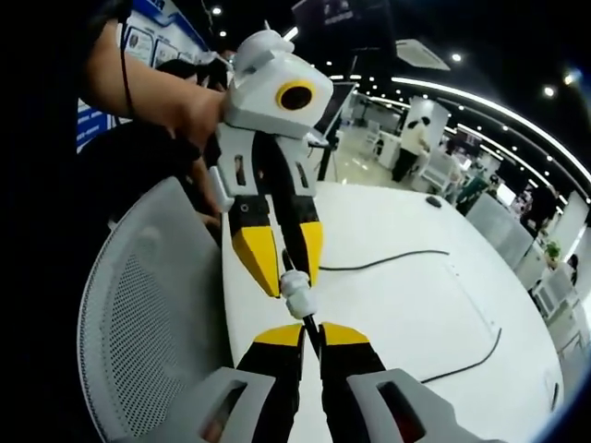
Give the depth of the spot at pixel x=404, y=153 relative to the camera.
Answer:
Somewhere near 3331 millimetres.
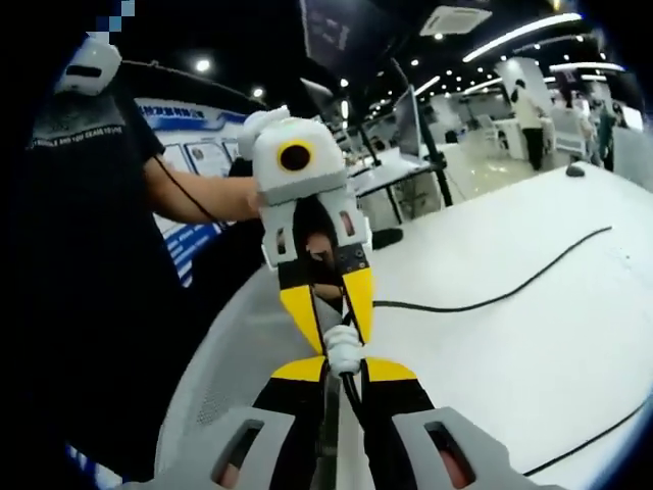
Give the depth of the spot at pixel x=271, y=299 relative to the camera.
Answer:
Somewhere near 332 millimetres.
